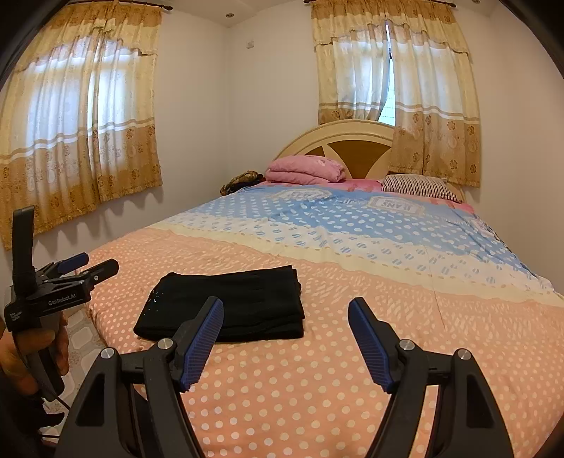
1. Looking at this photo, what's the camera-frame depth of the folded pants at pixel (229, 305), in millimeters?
332 millimeters
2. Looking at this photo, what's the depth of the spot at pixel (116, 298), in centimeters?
38.2 centimeters
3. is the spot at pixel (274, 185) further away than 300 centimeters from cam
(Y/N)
N
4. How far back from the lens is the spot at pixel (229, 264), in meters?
0.532 meters
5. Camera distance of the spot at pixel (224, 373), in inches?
9.4 inches
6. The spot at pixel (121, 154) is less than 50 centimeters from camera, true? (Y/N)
N
